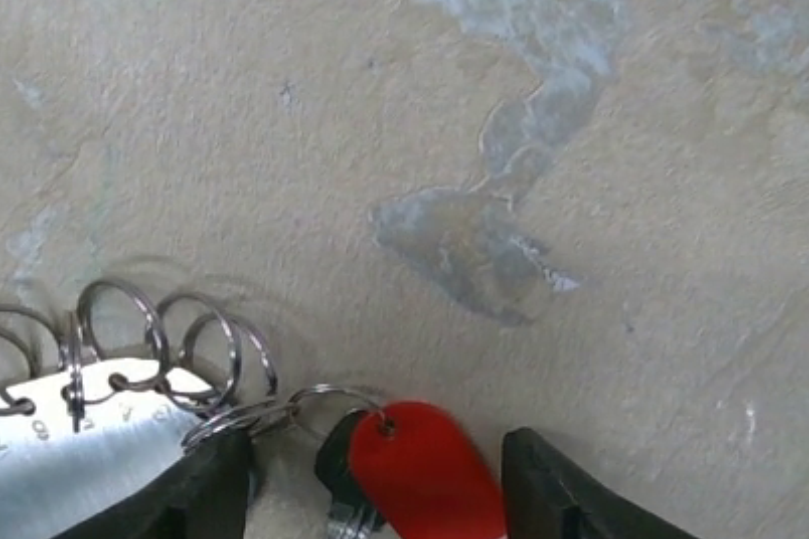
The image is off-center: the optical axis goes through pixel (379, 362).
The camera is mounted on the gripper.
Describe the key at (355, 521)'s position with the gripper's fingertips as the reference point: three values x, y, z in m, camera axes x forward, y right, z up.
(0.009, -0.004, -0.016)
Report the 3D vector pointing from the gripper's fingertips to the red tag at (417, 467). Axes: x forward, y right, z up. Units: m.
(0.000, 0.008, -0.004)
